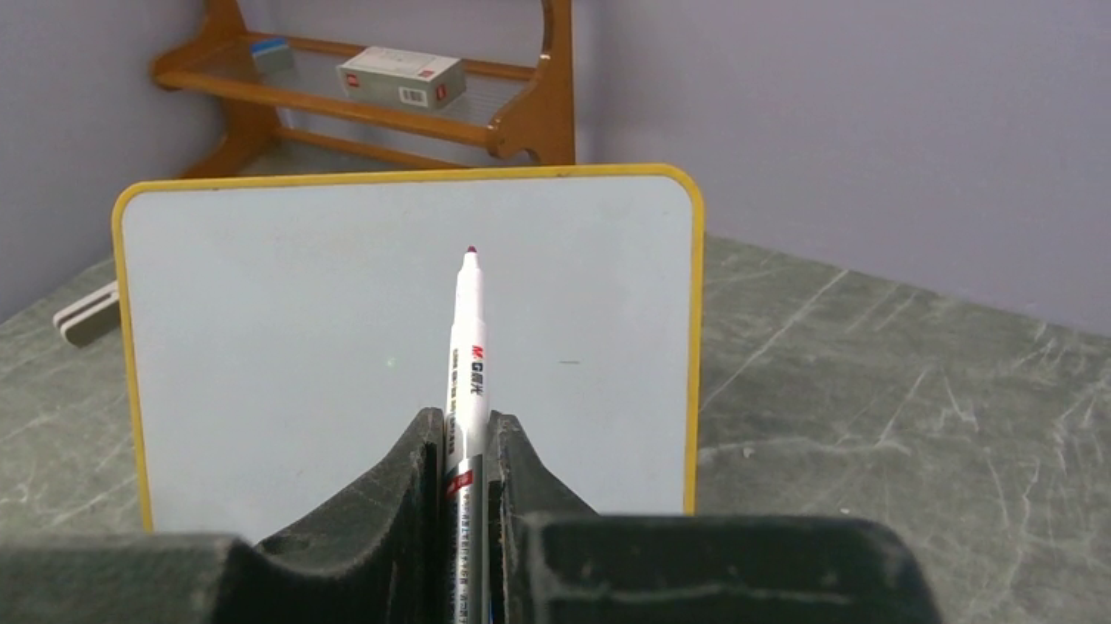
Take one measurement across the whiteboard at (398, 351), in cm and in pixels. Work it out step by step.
Real size ≈ 34.3 cm
Opposite edges: (129, 363), (697, 339)
Apparent size = √((697 - 129)² + (363 - 339)²) = 569 px
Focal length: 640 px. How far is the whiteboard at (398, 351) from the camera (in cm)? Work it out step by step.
Distance from the camera = focal length × real size / apparent size = 640 × 34.3 / 569 = 38.6 cm
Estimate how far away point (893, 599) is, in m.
0.033
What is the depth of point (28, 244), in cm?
72.9
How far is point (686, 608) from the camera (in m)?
0.033
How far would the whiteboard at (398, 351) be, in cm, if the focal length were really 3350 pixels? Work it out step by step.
Distance from the camera = focal length × real size / apparent size = 3350 × 34.3 / 569 = 201.9 cm
